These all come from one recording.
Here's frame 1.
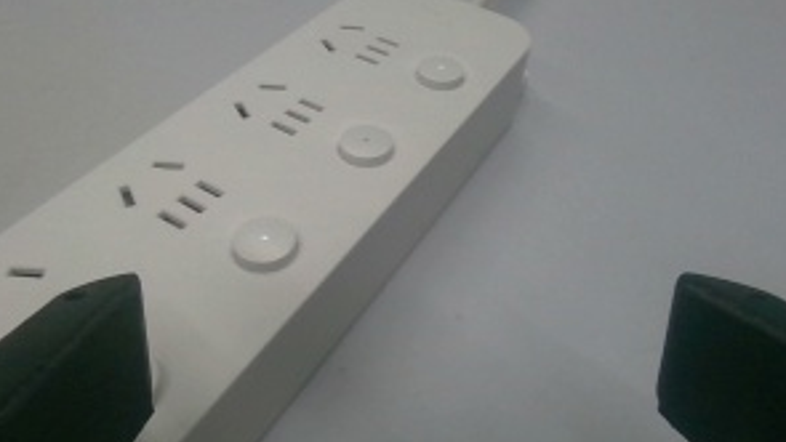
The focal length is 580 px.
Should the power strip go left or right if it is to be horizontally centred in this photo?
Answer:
right
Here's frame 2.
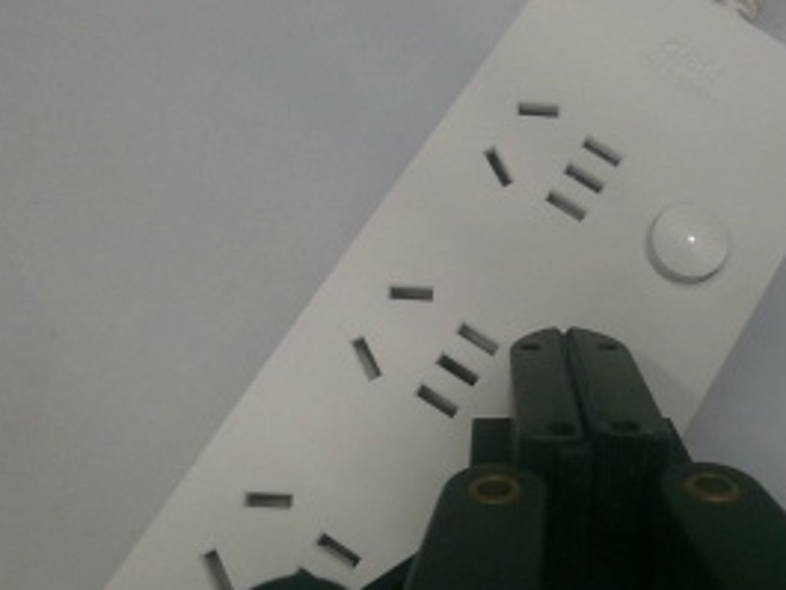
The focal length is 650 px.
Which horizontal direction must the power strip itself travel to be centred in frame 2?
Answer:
left
